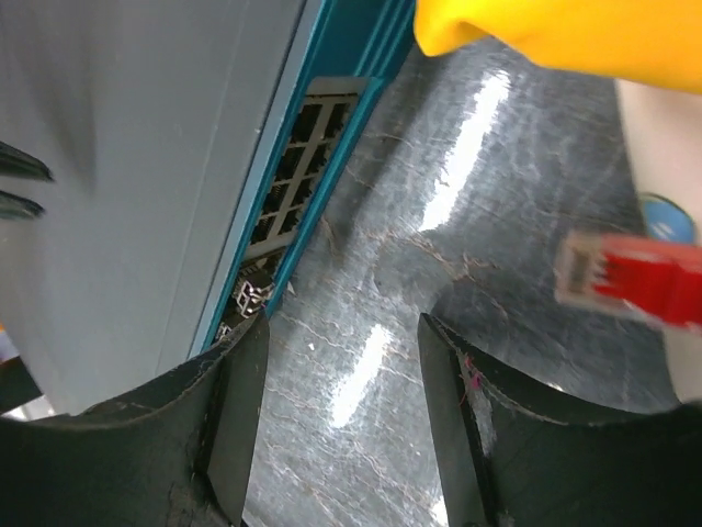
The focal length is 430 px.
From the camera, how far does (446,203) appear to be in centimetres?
13.4

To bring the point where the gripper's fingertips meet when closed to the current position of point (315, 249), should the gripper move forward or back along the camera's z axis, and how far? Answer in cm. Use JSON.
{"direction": "forward", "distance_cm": 3.0}

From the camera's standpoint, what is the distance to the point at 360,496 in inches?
8.52

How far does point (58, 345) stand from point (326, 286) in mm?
257

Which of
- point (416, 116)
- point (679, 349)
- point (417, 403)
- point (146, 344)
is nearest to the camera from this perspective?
point (679, 349)

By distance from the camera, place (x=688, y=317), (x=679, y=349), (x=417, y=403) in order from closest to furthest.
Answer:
(x=688, y=317)
(x=679, y=349)
(x=417, y=403)

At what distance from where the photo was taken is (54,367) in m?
0.35

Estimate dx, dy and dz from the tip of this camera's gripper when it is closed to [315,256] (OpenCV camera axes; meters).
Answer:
(-0.012, -0.024, 0.031)

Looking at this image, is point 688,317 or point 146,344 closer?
point 688,317

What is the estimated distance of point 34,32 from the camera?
7.06 inches

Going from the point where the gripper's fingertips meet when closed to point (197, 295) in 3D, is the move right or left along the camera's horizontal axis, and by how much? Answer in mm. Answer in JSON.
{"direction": "left", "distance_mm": 54}

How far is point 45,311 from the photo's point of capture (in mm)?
312

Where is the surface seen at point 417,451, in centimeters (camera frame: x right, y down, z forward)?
(2.9, 7.9, 17.9)

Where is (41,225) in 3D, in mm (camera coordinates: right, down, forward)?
(-185, -23, 256)

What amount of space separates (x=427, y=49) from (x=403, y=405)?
13.5 cm

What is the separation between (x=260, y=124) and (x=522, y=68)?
2.71 inches

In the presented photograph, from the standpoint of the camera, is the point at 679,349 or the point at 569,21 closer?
the point at 569,21

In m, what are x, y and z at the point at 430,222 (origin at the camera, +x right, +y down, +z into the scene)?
(0.027, -0.014, 0.140)

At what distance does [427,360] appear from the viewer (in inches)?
5.22

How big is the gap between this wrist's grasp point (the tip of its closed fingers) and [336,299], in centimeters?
3.2

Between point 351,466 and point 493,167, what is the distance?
0.530ft

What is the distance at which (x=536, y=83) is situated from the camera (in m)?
0.11

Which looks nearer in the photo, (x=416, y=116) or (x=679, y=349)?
(x=679, y=349)

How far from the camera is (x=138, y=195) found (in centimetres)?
16.5

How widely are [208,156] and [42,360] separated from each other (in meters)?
0.36

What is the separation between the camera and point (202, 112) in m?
0.12

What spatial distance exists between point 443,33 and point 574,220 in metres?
0.06
